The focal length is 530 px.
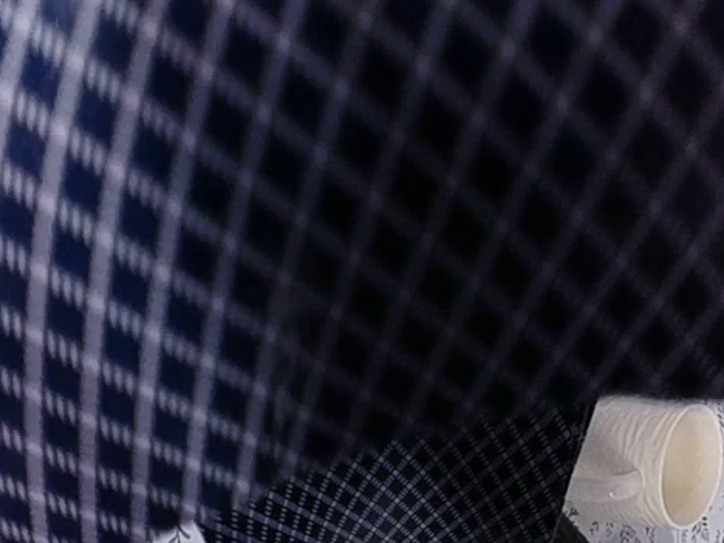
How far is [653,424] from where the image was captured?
295mm

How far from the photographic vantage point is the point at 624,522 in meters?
0.310

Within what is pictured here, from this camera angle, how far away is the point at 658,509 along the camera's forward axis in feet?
0.898

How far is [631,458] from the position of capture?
29.3cm

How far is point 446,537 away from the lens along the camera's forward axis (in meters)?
0.073

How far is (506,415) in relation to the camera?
0.065 meters

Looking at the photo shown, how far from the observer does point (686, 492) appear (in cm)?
31.1

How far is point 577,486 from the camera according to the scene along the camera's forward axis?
29.6cm

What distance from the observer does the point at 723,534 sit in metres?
0.433

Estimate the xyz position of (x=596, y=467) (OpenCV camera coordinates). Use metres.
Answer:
(0.155, 0.134, 0.313)

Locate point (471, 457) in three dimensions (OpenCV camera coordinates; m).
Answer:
(0.015, 0.026, 0.068)
